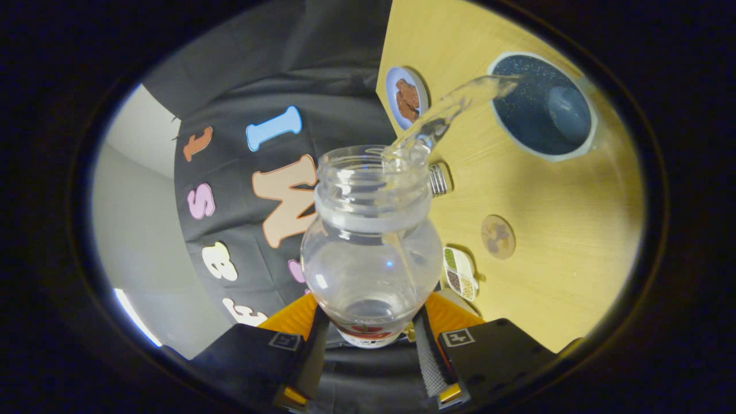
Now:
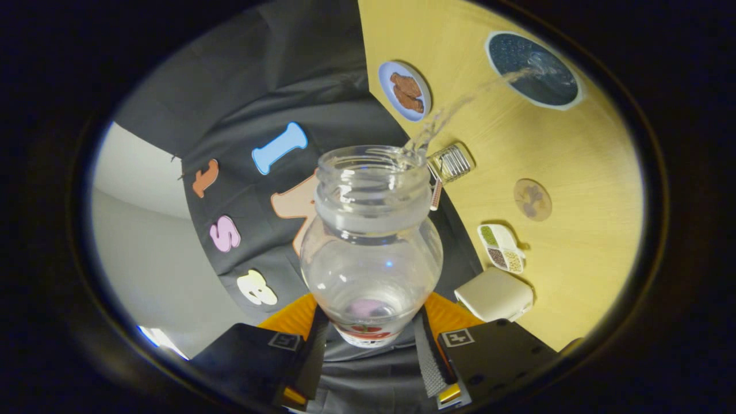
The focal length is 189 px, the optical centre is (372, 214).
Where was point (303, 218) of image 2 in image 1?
[279, 201]
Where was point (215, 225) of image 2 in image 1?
[194, 191]
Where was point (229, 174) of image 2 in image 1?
[220, 144]
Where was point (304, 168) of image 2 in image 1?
[292, 153]
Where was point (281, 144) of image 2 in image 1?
[276, 125]
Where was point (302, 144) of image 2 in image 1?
[296, 129]
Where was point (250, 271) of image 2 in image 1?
[217, 243]
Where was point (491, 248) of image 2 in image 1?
[450, 271]
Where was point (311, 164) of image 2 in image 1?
[300, 150]
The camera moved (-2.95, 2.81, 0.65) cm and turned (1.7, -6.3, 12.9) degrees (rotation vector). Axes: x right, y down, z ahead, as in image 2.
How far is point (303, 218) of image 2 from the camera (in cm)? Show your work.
In image 1: (279, 201)
Lens distortion: too large to triangulate
Estimated depth: about 75.1 cm
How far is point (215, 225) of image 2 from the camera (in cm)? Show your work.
In image 1: (194, 191)
Lens distortion: too large to triangulate
Estimated depth: about 78.8 cm
